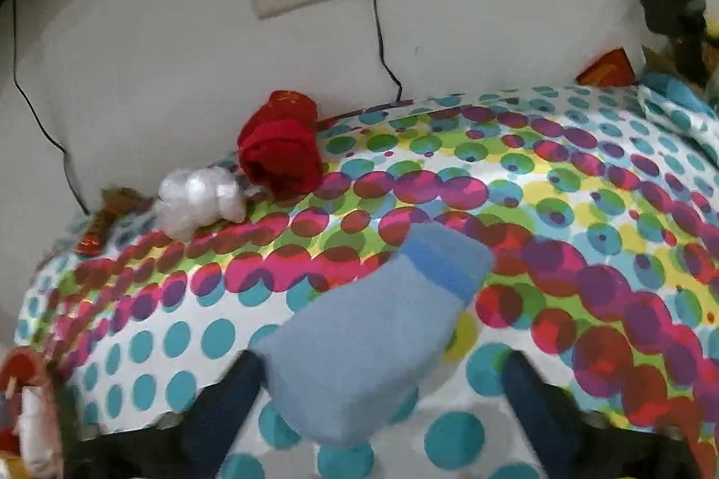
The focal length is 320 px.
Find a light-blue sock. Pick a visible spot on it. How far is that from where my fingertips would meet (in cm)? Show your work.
Where the fingertips would meet: at (383, 353), depth ≈ 12.9 cm
Light-blue sock: at (337, 382), depth ≈ 9.5 cm
Forward = object depth - fingertip depth = 9.5 - 12.9 = -3.4 cm
Right of the fingertips ≈ -1.5 cm
Down from the fingertips ≈ 0.0 cm
Distance = √(forward² + right² + down²) = √((-3.4)² + (-1.5)² + 0.0²) = 3.7 cm
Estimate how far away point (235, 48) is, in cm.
19.5
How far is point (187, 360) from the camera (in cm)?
15.2
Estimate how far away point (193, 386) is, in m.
0.14
